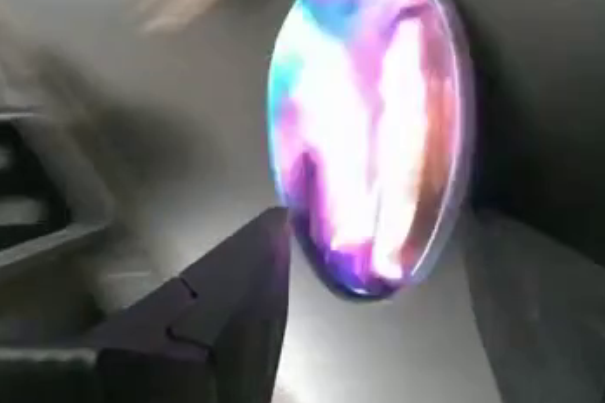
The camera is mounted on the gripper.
L/R offset to the shiny purple spoon at (372, 150) (cm; count right as positive) ... -0.2
the shiny purple spoon at (372, 150) depth from viewpoint (cm) ... 10.0
the shiny purple spoon at (372, 150) height off gripper centerline, wrist view (cm; count down as positive) ... -1.8
